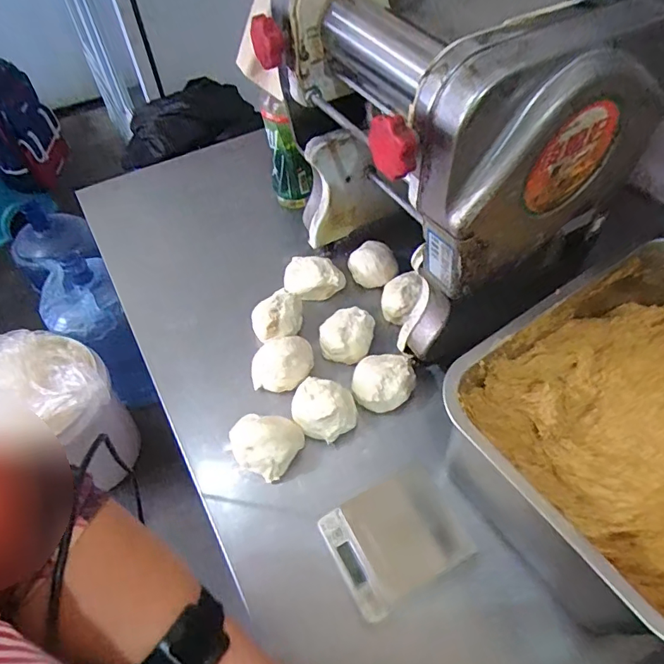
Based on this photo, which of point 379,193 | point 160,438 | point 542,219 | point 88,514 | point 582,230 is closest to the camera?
point 88,514

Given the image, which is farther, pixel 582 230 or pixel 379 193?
pixel 379 193

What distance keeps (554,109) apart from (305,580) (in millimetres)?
457

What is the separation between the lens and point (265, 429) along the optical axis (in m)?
0.515

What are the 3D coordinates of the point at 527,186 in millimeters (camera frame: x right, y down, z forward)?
(155, -115, 384)

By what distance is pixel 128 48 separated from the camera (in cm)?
117.8

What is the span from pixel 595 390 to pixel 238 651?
1.304ft

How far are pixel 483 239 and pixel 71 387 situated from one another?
914mm

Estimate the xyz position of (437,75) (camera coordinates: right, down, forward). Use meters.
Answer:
(0.073, -0.176, 0.335)

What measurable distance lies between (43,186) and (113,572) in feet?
5.862

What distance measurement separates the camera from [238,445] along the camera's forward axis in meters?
0.520

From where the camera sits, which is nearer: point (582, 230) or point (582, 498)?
point (582, 498)

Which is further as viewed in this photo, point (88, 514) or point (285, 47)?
point (285, 47)

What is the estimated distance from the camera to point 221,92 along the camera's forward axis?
119.7cm

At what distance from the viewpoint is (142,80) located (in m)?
1.369

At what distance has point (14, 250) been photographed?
1.351 m

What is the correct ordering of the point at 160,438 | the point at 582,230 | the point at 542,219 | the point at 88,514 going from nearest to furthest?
the point at 88,514, the point at 542,219, the point at 582,230, the point at 160,438

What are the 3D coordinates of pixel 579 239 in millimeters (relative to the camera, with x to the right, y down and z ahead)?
(280, -105, 550)

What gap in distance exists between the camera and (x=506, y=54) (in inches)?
12.93

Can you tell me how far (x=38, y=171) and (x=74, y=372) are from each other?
3.357 ft

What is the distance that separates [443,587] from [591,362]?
26.6cm

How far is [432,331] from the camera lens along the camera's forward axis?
54.3cm

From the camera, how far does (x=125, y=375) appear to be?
1315 millimetres
